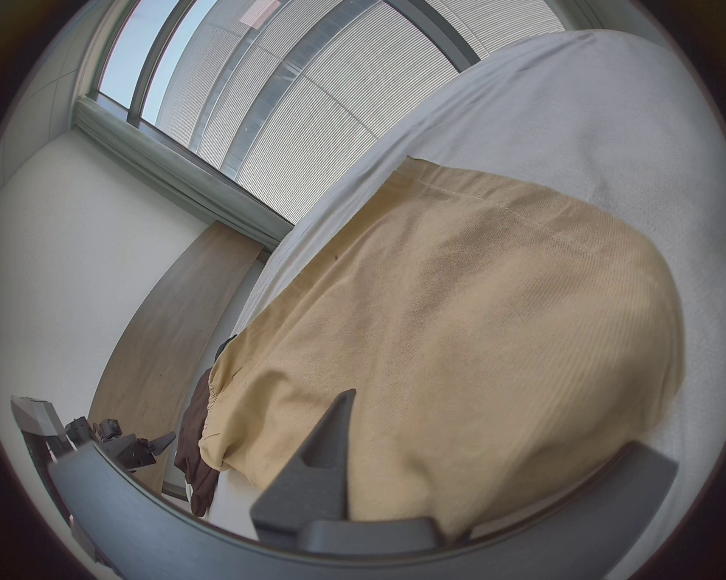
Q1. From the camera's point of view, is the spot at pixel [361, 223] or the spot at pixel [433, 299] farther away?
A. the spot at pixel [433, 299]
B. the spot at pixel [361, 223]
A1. B. the spot at pixel [361, 223]

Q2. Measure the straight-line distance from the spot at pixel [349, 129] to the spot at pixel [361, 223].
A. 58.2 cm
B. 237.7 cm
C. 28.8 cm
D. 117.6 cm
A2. D. 117.6 cm

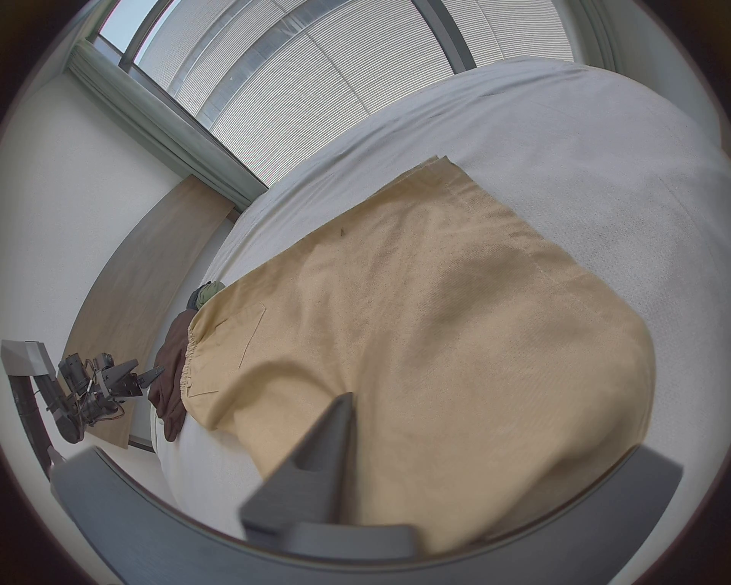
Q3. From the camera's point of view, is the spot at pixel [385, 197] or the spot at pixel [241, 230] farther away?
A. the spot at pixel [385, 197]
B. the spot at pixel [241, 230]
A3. B. the spot at pixel [241, 230]

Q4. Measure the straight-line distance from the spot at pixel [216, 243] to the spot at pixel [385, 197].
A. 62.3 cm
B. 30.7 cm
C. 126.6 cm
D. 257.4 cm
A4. C. 126.6 cm

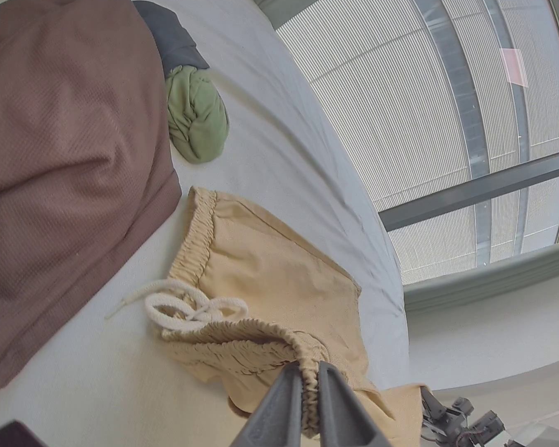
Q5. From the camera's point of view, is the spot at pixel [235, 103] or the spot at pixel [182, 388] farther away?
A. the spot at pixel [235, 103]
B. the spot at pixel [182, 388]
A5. A. the spot at pixel [235, 103]

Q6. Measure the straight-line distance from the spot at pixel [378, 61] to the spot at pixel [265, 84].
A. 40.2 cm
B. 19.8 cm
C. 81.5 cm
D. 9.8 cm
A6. C. 81.5 cm

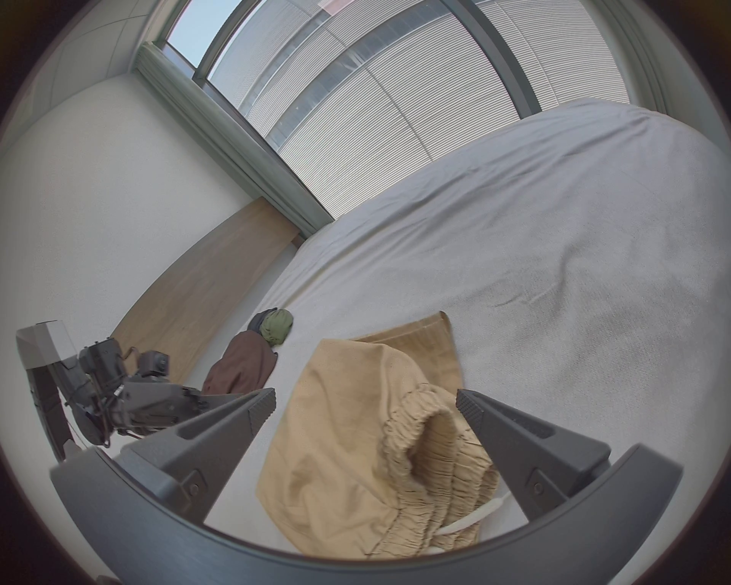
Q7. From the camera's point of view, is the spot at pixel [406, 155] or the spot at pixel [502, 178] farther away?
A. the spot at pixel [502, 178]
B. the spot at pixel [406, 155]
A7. B. the spot at pixel [406, 155]

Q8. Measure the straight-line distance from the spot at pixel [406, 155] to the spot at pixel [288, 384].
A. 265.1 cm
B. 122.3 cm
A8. B. 122.3 cm

